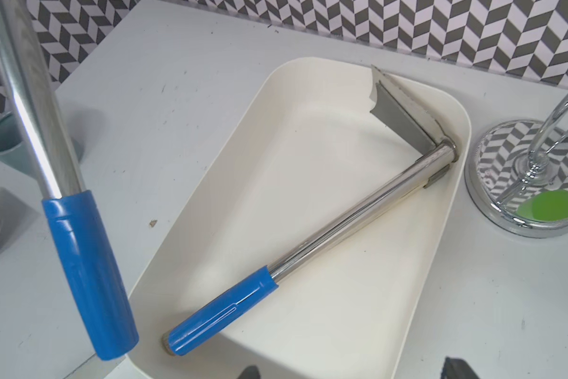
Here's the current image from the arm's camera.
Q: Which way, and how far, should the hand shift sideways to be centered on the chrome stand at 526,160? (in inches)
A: 9.4 in right, more or less.
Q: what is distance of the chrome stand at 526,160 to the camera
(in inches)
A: 15.2 in or so.
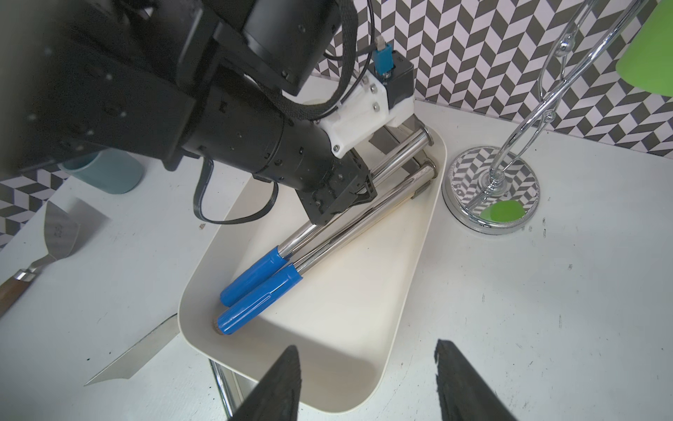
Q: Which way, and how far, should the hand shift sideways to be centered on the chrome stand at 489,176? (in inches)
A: 8.9 in right, more or less.
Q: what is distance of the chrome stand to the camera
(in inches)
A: 15.1 in or so.
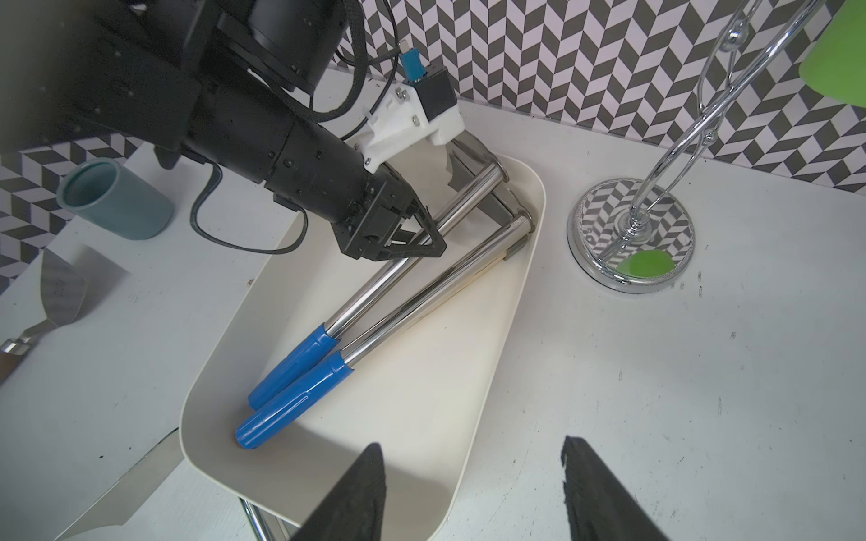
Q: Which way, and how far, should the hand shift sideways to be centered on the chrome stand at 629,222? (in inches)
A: 8.8 in right, more or less.
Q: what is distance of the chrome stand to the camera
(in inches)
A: 14.8 in or so.
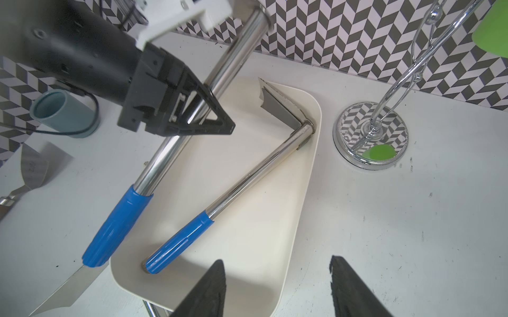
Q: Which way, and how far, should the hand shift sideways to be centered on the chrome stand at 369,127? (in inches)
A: 8.7 in right, more or less.
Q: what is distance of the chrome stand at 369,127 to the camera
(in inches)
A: 14.8 in or so.
